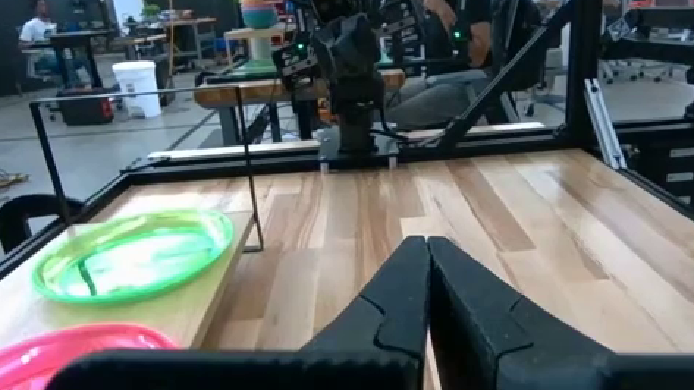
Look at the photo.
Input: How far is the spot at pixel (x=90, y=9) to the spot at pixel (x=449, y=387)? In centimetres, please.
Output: 595.1 cm.
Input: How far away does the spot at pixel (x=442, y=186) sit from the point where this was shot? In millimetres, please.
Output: 662 mm.
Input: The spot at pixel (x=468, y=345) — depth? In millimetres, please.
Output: 70 mm.
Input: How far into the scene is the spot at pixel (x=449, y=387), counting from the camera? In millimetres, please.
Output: 82 mm.
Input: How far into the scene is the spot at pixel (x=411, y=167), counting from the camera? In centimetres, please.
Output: 74.6 cm.
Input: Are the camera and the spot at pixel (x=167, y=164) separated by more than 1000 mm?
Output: No.
